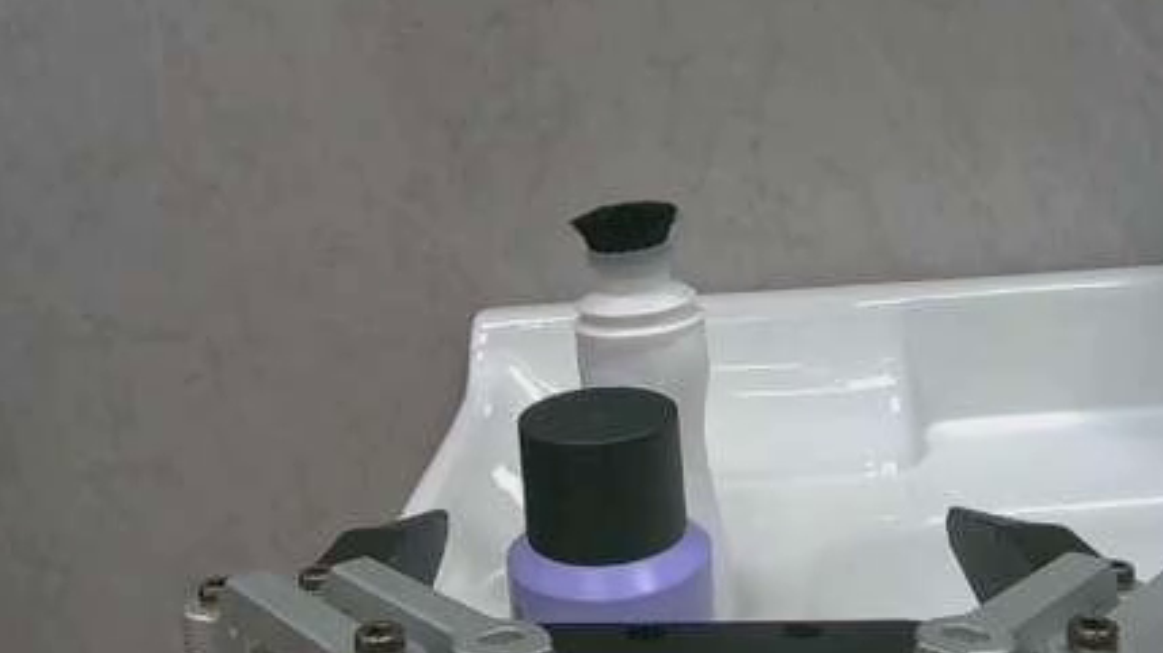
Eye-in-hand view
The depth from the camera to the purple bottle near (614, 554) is 0.22 m.
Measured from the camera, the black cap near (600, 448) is 0.21 m away.
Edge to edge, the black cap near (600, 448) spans 0.03 m.
